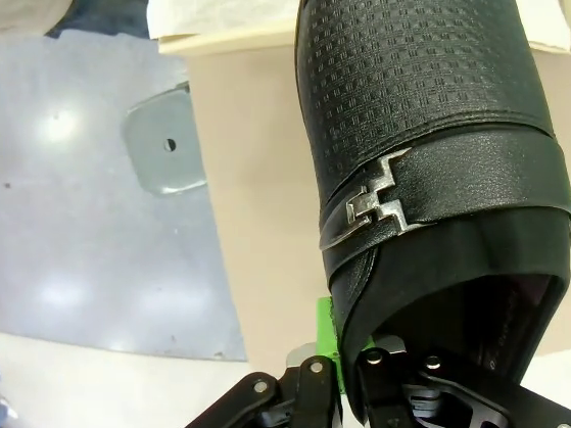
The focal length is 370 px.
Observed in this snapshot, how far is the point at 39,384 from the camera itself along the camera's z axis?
2121mm

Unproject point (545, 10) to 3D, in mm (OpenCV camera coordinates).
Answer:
(206, -167, 210)

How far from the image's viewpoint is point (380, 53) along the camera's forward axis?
0.328 ft

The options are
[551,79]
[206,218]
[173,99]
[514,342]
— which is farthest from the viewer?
[206,218]

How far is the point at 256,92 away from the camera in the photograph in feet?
1.20

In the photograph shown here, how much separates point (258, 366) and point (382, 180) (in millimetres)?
472

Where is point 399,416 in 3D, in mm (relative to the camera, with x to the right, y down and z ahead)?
(29, 51, 80)

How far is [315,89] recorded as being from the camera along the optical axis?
118 mm

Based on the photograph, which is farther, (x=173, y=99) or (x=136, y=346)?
(x=136, y=346)

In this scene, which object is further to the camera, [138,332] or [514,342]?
[138,332]

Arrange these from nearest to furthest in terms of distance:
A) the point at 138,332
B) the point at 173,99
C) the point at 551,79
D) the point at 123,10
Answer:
the point at 551,79
the point at 123,10
the point at 173,99
the point at 138,332

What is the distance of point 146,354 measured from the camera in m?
1.80

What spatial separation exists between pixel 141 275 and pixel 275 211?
138.0 cm

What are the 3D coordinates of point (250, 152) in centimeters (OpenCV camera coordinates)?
(-3.7, -6.6, 39.0)

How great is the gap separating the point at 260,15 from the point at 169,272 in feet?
4.71

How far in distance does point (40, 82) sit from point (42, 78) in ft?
0.07

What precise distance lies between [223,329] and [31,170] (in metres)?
1.21

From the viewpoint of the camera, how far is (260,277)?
0.45 meters

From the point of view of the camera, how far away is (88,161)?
1.42m

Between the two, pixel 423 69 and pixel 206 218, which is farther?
pixel 206 218

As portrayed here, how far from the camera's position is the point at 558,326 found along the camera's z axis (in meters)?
0.41

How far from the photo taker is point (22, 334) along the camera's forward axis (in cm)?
199.1

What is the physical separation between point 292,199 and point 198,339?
1487 millimetres
